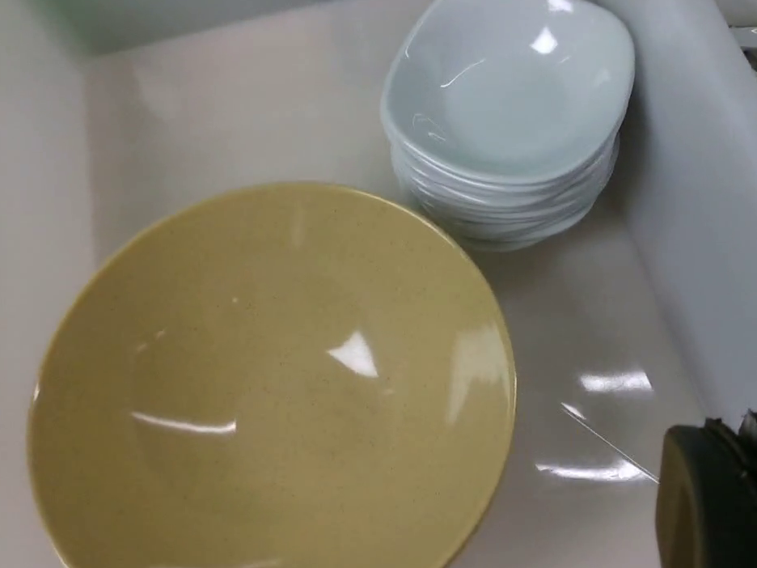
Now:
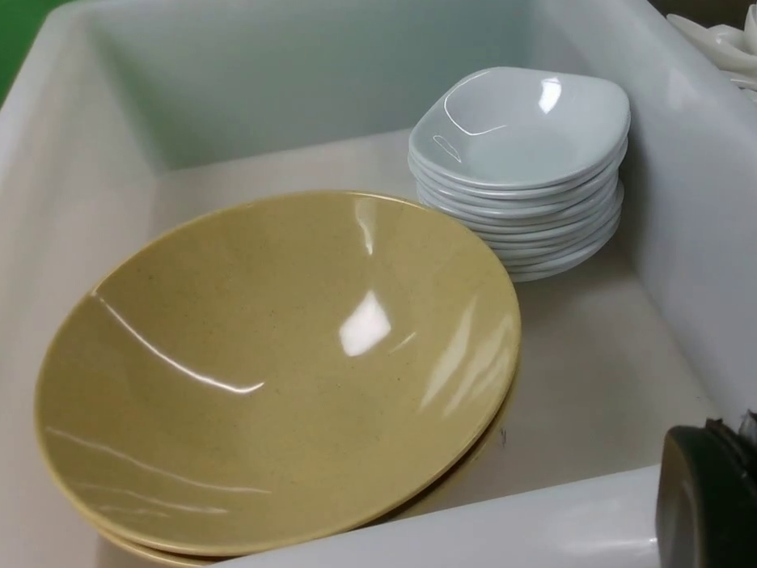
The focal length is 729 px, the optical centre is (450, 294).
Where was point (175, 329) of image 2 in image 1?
[148, 347]
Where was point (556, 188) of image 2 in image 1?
[549, 184]
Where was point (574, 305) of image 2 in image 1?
[559, 260]
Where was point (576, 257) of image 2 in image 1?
[564, 225]
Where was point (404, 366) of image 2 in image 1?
[391, 368]
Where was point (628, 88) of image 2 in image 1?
[633, 29]
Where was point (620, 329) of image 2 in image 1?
[606, 291]
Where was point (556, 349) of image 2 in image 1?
[540, 316]
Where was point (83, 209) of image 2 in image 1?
[13, 182]
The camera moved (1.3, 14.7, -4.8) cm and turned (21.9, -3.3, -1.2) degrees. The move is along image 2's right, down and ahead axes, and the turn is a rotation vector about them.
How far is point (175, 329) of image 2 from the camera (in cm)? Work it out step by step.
Match in image 1: (148, 347)
Lens distortion: small
Corrected for the turn = (148, 347) rotated by (-21.9, 3.3, 1.2) degrees = (163, 639)
Disparity in y = 639 - 329 = 310 px
Pixels from centre = 639 - 294 = 345 px
Depth = (focal length * move down - pixels from centre * move ahead) / disparity = (729 * 14.7 - 345 * (-4.8)) / 310 = (10716.3 - (-1656)) / 310 = 12372.3 / 310 = 39.9 cm
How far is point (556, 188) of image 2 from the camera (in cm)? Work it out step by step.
Match in image 1: (549, 184)
Lens distortion: small
Corrected for the turn = (549, 184) rotated by (-21.9, 3.3, 1.2) degrees = (594, 470)
Disparity in y = 470 - 188 = 282 px
Pixels from centre = 470 - 294 = 176 px
Depth = (focal length * move down - pixels from centre * move ahead) / disparity = (729 * 14.7 - 176 * (-4.8)) / 282 = (10716.3 - (-844.8)) / 282 = 11561.1 / 282 = 41.0 cm
